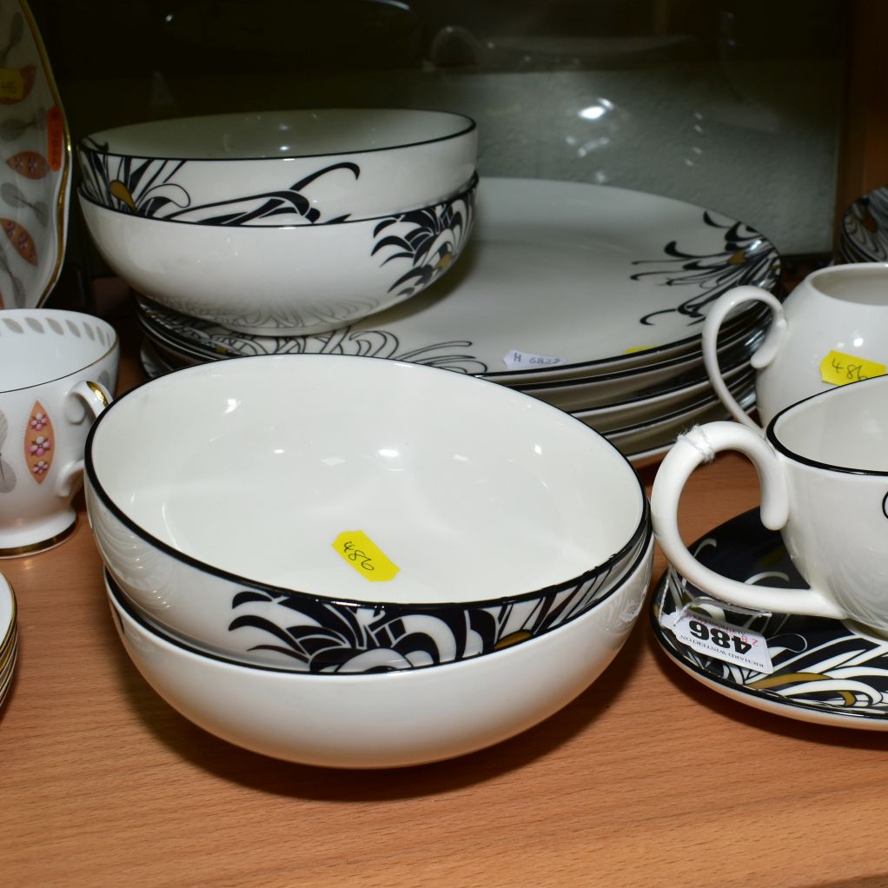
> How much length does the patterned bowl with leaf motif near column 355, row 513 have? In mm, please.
174 millimetres
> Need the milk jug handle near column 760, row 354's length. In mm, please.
43 millimetres
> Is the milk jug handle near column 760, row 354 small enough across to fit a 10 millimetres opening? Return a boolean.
False
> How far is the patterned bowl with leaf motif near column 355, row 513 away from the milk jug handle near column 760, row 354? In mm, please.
143 millimetres
